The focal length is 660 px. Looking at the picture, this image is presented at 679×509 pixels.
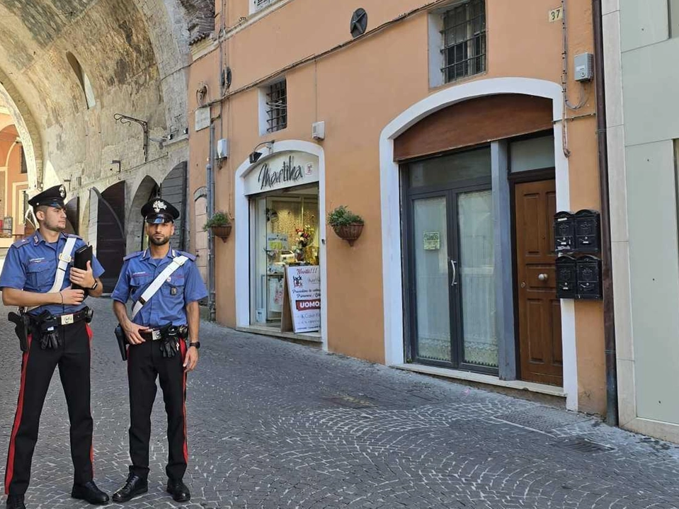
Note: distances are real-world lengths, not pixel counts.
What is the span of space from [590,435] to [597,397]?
0.65 m

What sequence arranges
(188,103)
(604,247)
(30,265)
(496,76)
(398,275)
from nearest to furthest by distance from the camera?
(30,265) < (604,247) < (496,76) < (398,275) < (188,103)

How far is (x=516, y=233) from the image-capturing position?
7331mm

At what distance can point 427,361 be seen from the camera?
27.5ft

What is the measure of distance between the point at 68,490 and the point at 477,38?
630cm

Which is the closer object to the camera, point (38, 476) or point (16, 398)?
point (38, 476)

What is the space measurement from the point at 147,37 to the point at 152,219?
1392 cm

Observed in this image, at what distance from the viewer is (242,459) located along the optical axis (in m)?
4.72

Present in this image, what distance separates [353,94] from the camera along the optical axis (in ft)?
29.9

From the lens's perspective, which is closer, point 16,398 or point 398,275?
point 16,398

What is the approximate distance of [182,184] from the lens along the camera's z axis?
14.4 metres

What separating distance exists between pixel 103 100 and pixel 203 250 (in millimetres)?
9040

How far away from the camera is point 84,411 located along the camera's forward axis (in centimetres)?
392

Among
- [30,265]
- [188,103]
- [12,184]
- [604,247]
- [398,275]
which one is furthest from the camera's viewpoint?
[12,184]

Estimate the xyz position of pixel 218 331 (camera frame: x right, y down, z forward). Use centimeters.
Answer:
(-212, 135, 1153)

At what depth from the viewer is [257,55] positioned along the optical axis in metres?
11.2

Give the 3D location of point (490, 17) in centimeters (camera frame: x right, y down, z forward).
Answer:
(163, -257, 721)

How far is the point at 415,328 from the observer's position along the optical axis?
8.54 metres

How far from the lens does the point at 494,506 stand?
13.0ft

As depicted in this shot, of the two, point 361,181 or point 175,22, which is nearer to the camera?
point 361,181

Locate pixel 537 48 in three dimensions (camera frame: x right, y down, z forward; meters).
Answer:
(1.99, -2.07, 6.71)

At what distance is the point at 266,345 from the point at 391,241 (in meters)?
2.85

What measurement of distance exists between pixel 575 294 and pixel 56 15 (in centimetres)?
1812
